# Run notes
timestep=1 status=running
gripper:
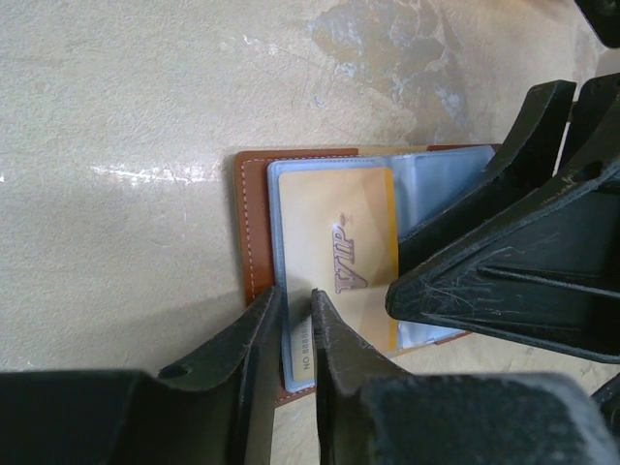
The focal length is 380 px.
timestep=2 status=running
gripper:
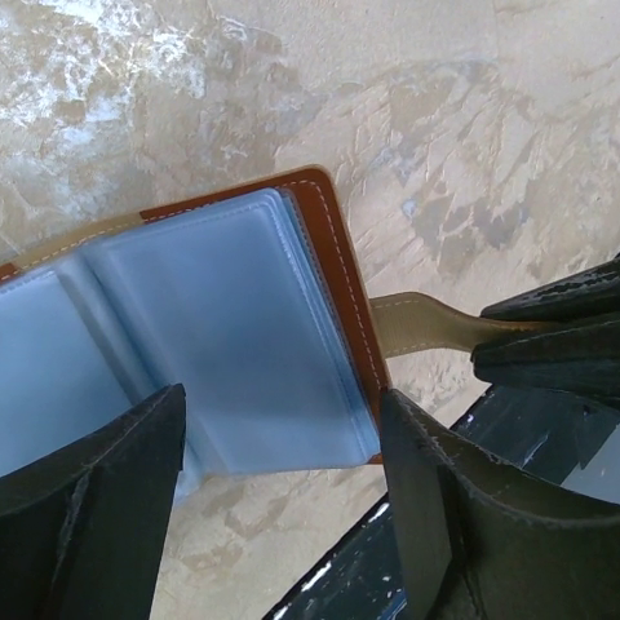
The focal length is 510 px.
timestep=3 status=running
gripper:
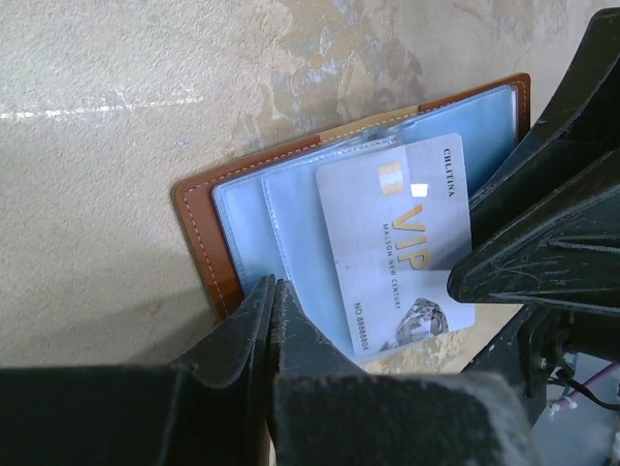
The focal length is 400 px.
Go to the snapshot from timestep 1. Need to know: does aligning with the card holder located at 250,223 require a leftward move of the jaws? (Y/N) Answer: Y
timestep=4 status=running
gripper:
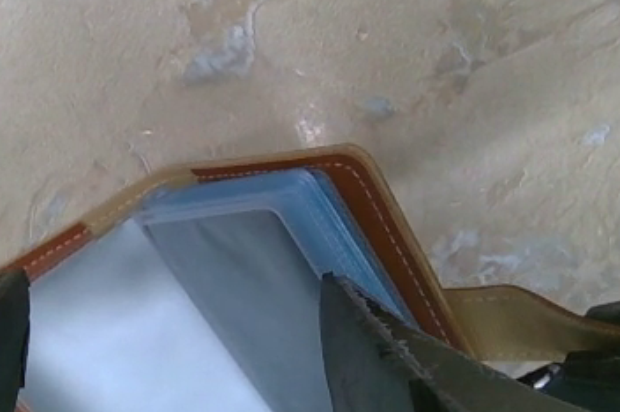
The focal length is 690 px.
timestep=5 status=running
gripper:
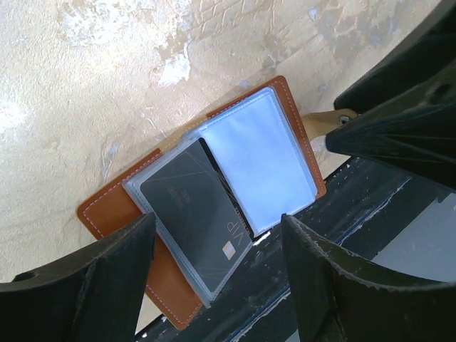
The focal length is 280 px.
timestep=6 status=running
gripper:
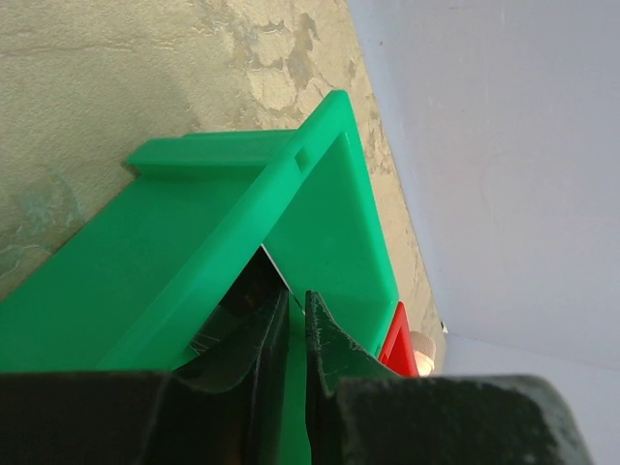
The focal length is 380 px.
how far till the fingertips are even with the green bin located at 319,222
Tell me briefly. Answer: Something like 1 in.
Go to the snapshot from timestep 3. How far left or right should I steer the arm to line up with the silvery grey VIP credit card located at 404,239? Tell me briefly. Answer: Roughly 2 in to the right.
